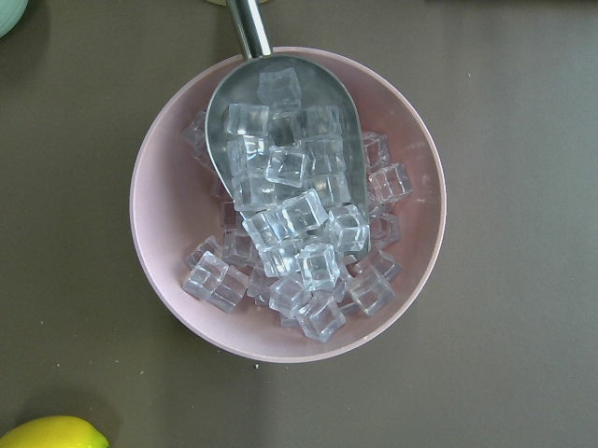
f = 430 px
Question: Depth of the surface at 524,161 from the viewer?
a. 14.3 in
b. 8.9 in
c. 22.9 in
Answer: a

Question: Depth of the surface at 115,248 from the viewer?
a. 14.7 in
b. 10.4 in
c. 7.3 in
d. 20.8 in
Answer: a

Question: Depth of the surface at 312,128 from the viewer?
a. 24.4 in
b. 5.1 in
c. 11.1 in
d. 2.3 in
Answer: c

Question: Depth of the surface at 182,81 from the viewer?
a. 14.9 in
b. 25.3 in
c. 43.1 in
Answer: a

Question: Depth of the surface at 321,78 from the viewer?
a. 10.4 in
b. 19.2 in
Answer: a

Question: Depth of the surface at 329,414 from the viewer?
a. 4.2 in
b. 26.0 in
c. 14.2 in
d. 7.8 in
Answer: c

